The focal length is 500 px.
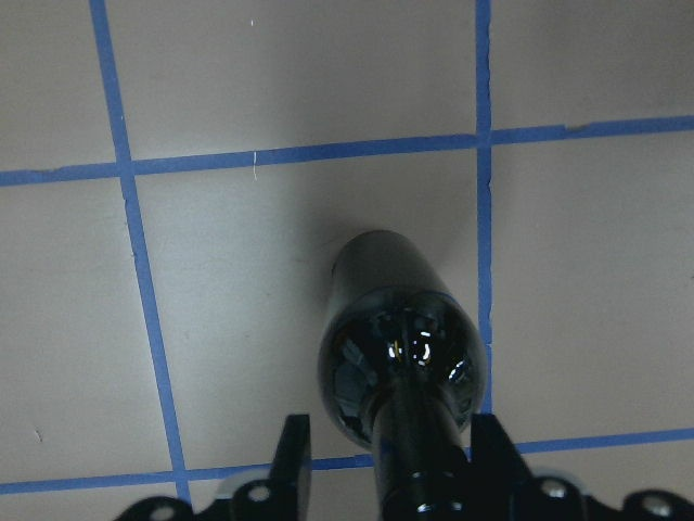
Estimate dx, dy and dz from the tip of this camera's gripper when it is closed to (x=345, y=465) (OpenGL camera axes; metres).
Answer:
(-0.017, -0.103, -0.233)

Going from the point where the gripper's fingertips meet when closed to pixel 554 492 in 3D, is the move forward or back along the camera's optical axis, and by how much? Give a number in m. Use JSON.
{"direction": "back", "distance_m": 0.052}

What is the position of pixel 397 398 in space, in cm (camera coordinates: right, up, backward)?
(1.5, -4.6, -16.6)

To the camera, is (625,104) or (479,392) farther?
(625,104)

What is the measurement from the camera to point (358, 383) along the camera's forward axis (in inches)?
7.42

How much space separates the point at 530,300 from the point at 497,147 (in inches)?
4.43

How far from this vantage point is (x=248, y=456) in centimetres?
39.1

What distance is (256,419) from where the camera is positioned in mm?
383

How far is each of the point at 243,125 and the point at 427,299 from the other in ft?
0.637

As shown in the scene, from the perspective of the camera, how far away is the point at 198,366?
0.371 metres

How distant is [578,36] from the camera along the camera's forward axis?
319 mm

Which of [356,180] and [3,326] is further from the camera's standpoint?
[3,326]

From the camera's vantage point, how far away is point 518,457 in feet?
0.417

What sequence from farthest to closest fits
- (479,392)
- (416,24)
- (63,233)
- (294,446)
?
(63,233) > (416,24) > (479,392) > (294,446)

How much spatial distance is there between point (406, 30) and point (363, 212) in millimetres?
118

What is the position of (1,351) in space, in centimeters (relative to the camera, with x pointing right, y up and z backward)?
(-25.8, -6.7, -36.7)

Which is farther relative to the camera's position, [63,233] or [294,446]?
[63,233]

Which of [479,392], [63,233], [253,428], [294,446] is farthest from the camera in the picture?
[253,428]

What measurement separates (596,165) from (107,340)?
0.366 m

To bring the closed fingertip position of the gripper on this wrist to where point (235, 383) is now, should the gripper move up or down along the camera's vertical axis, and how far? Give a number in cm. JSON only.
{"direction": "down", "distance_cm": 3.4}

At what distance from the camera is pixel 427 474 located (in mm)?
127

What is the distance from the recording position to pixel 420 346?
0.187 m

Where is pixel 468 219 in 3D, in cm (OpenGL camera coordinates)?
(8.1, 2.7, -34.7)

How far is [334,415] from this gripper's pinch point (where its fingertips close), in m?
0.049

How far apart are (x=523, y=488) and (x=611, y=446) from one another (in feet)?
1.115

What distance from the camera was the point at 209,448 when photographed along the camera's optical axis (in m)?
0.389

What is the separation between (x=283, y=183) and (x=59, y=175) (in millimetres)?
151
